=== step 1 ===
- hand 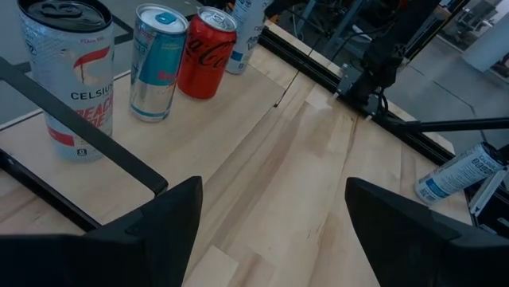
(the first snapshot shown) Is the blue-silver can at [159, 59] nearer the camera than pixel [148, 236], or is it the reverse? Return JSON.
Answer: {"answer": "pixel [148, 236]"}
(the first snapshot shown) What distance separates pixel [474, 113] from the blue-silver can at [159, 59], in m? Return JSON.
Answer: {"answer_m": 4.793}
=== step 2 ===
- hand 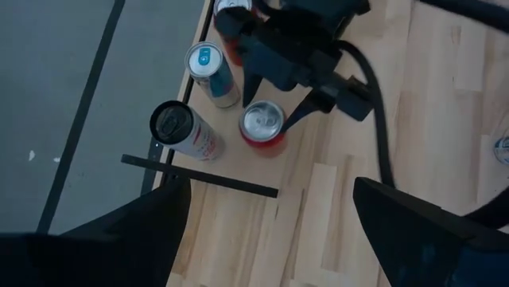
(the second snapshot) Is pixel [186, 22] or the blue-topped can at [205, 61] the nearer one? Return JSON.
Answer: {"answer": "blue-topped can at [205, 61]"}
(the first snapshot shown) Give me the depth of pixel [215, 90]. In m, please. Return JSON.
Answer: {"answer_m": 0.417}
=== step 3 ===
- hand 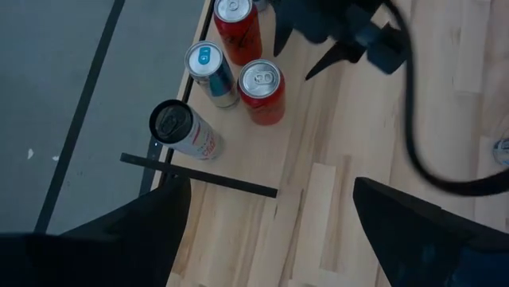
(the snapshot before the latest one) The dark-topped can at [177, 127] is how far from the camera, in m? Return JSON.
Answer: {"answer_m": 0.301}
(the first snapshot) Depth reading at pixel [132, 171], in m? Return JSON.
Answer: {"answer_m": 0.149}
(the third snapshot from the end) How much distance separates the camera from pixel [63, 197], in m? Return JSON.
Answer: {"answer_m": 0.251}
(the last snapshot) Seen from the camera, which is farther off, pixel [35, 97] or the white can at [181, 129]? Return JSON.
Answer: {"answer": "pixel [35, 97]"}
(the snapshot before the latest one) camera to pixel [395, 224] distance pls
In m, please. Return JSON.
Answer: {"answer_m": 0.082}
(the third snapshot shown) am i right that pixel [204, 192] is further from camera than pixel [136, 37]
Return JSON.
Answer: {"answer": false}
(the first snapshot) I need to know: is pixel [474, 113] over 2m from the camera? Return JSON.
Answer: {"answer": true}
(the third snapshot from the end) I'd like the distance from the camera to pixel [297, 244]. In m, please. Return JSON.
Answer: {"answer_m": 0.372}
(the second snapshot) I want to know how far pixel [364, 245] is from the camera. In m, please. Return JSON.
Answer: {"answer_m": 0.434}
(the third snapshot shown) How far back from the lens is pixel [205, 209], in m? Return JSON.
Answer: {"answer_m": 0.477}
